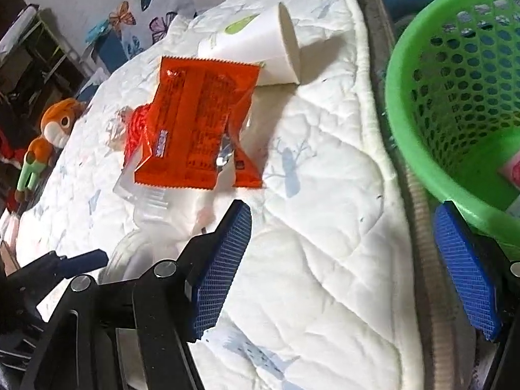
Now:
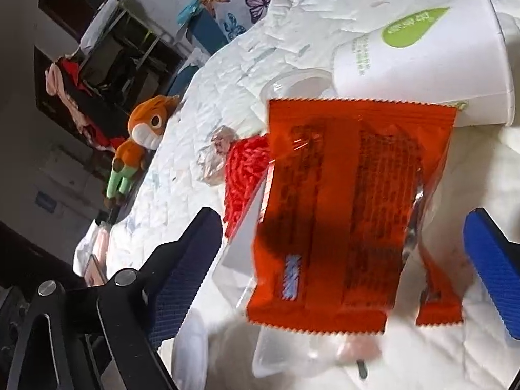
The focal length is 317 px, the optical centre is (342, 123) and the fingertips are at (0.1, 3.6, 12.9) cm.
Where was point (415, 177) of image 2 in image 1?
[231, 96]
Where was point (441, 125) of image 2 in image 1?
[250, 75]
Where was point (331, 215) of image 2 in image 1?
[185, 112]
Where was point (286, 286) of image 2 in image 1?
[158, 148]
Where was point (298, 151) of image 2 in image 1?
[173, 78]
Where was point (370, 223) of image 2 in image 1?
[205, 118]
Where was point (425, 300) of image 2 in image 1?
[237, 169]
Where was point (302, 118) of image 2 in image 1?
[177, 65]
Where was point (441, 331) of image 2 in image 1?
[250, 195]
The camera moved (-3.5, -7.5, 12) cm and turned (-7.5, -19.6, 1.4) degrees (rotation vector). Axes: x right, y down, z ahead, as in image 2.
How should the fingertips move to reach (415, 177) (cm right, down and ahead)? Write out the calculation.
Match in image 1: (231, 96)
Lens distortion: small
Without the rotation = (231, 96) rotated by (7.5, 19.6, -1.4) degrees = (342, 57)
Parallax in y = 57 - 177 = -120 px
Pixels from centre = 57 - 123 = -66 px
Depth = (focal length × move down - pixels from centre × move ahead) / parallax = (317 × (-7.5) - (-66) × 12) / (-120) = (-2377.5 - (-792)) / (-120) = -1585.5 / (-120) = 13.2 cm
Right of the camera = (x - centre x) × depth / focal length = (415 - 342) × 13.2 / 317 = 3.0 cm
Down from the camera = (y - centre y) × depth / focal length = (177 - 123) × 13.2 / 317 = 2.2 cm
From the fingertips = (right, down, depth) - fingertips = (3.0, 2.2, 13.2) - (0.1, 3.6, 12.9) = (2.9, -1.4, 0.3) cm
Would closing now pinch that exact spot? maybe
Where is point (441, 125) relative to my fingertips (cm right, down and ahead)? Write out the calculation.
Match in image 1: (250, 75)
Lens distortion: small
Without the rotation = (250, 75) rotated by (7.5, 19.6, -1.4) degrees = (358, 35)
Parallax in y = 35 - 125 = -90 px
Pixels from centre = 35 - 123 = -88 px
Depth = (focal length × move down - pixels from centre × move ahead) / parallax = (317 × (-7.5) - (-88) × 12) / (-90) = (-2377.5 - (-1056)) / (-90) = -1321.5 / (-90) = 14.7 cm
Right of the camera = (x - centre x) × depth / focal length = (441 - 342) × 14.7 / 317 = 4.6 cm
Down from the camera = (y - centre y) × depth / focal length = (125 - 123) × 14.7 / 317 = 0.1 cm
From the fingertips = (right, down, depth) - fingertips = (4.6, 0.1, 14.7) - (0.1, 3.6, 12.9) = (4.5, -3.5, 1.8) cm
Would closing now pinch that exact spot? no
